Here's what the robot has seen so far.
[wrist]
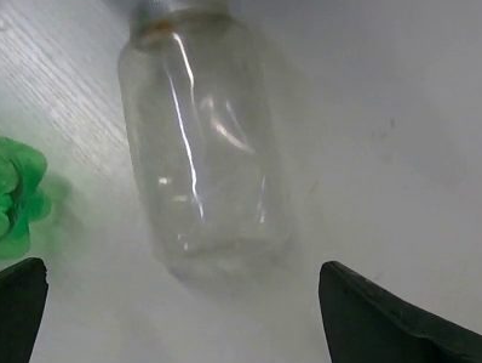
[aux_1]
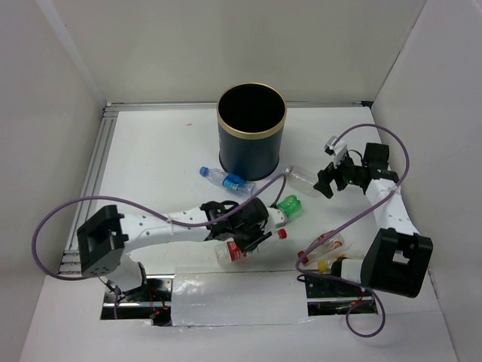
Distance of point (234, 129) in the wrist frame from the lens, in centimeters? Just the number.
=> 27.7
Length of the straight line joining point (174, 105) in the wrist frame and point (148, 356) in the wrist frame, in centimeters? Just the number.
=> 14.0
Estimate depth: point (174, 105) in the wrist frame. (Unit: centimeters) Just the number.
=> 26.3
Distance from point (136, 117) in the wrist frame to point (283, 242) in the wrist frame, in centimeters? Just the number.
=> 11.1
